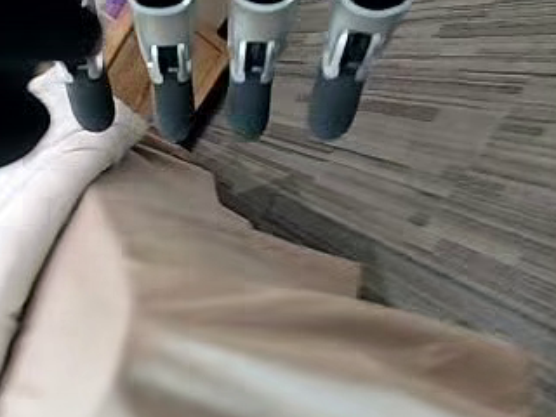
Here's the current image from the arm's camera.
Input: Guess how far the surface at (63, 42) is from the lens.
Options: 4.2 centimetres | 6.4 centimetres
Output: 6.4 centimetres
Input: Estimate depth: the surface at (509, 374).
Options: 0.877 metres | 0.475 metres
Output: 0.475 metres
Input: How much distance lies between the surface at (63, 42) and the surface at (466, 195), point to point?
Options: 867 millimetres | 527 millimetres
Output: 867 millimetres
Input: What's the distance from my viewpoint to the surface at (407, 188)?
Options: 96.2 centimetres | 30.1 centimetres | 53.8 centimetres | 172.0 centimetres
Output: 96.2 centimetres
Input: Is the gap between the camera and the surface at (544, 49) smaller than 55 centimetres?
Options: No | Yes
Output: No
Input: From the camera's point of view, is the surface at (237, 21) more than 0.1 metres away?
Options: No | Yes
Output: Yes
